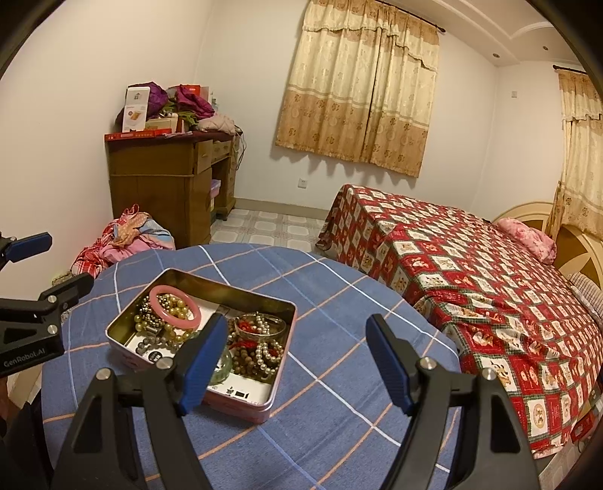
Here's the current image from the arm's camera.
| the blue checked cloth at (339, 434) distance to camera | 187mm |
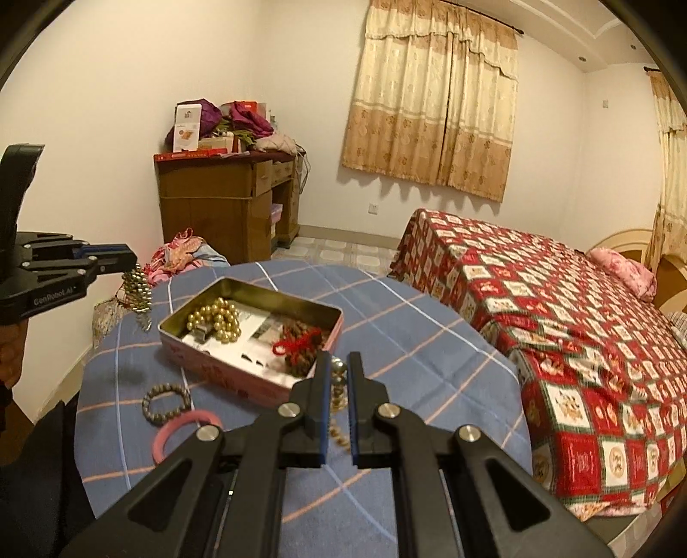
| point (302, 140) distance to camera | 2019mm |
